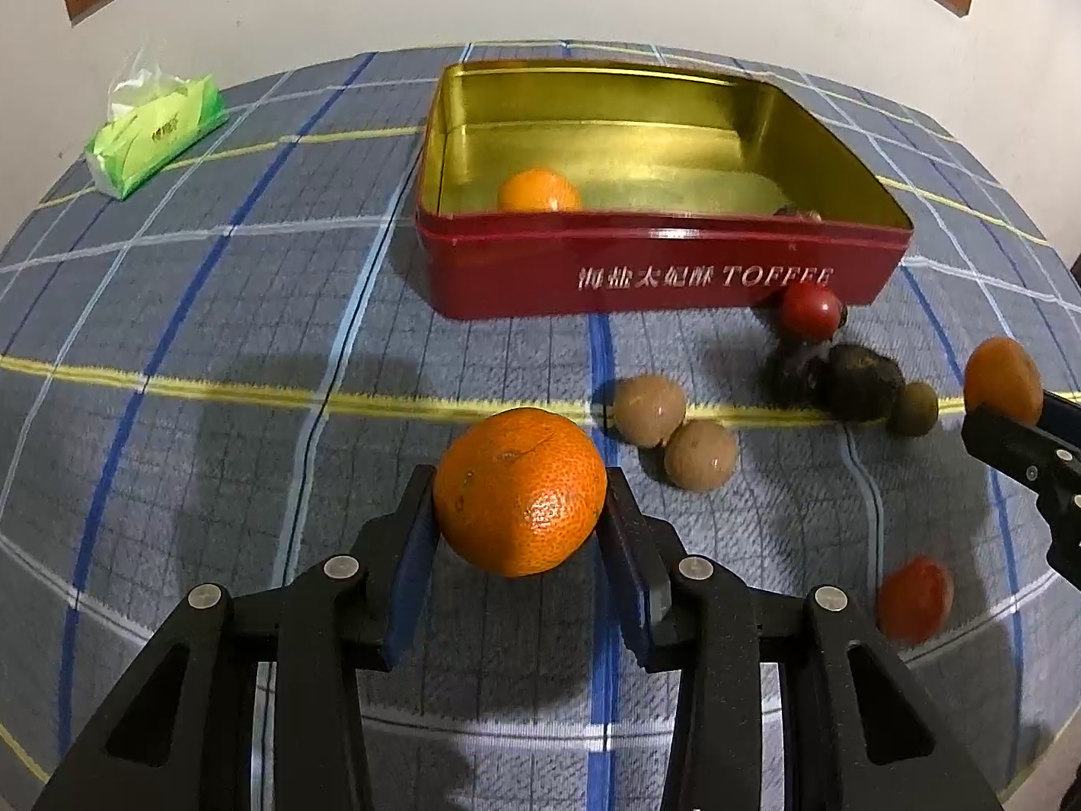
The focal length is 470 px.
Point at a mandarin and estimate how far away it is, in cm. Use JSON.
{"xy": [518, 493], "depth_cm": 9.4}
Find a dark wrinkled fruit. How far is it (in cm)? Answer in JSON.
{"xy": [857, 380], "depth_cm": 14.6}
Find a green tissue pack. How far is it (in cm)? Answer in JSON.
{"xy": [153, 135], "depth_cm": 28.3}
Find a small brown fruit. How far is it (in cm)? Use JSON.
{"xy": [914, 409], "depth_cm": 14.3}
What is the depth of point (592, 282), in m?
0.179
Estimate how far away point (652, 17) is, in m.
0.510
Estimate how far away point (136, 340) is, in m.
0.190
